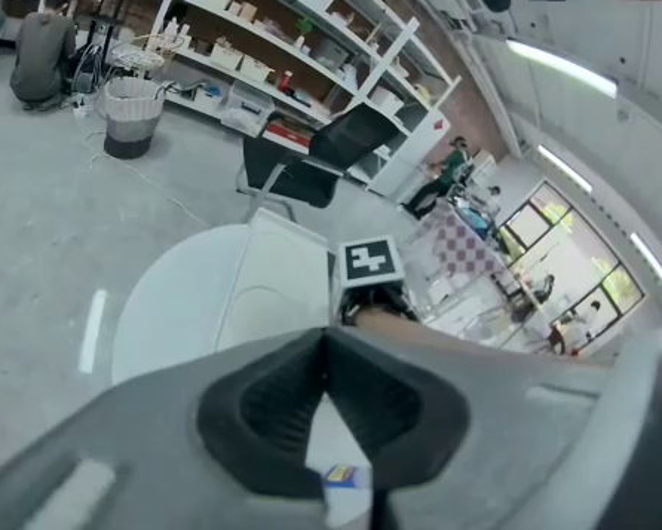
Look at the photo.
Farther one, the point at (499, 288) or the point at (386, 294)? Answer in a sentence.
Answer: Of the pair the point at (499, 288) and the point at (386, 294), the one farther out is the point at (499, 288).
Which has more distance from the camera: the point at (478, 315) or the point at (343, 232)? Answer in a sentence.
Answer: Between the point at (343, 232) and the point at (478, 315), the one lying at greater depth is the point at (478, 315).
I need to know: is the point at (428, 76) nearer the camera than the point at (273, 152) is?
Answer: No.
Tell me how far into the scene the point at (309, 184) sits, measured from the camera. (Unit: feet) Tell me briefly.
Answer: The point at (309, 184) is at a depth of 3.8 ft.
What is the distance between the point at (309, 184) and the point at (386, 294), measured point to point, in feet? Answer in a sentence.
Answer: Measured in 3D, the distance from the point at (309, 184) to the point at (386, 294) is 3.4 ft.
